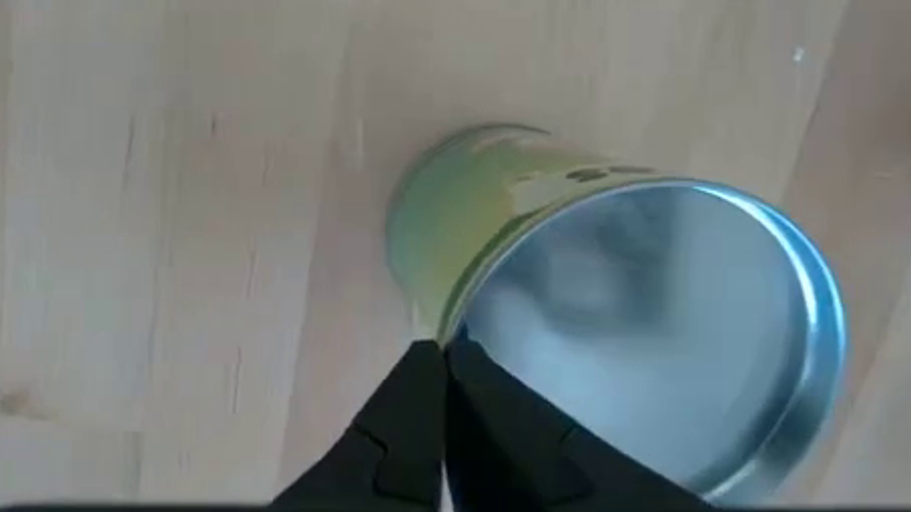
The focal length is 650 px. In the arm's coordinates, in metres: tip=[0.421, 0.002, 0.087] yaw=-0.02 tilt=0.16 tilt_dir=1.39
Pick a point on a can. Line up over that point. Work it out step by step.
Can: pixel (635, 284)
Going straight down, the gripper lands at: (397, 275)
Offset right in the image: about 0.047 m
Offset up in the image: about 0.010 m
Image right, in the arm's axes = (cos(yaw), sin(yaw)) = (cos(-0.02), sin(-0.02)) = (1.000, -0.020)
Image up, in the arm's axes = (-sin(yaw), cos(yaw)) = (0.020, 1.000)
Move = offset right * image right + offset up * image up = 0.047 * (1.000, -0.020) + 0.010 * (0.020, 1.000) = (0.047, 0.009) m
Goal = tip + move = (0.421, 0.002) + (0.047, 0.009) = (0.468, 0.011) m
Distance to move = sqrt(0.047^2 + 0.009^2) = 0.048 m
Lined up already (within 0.02 m)? 0.048 >= 0.02, so no
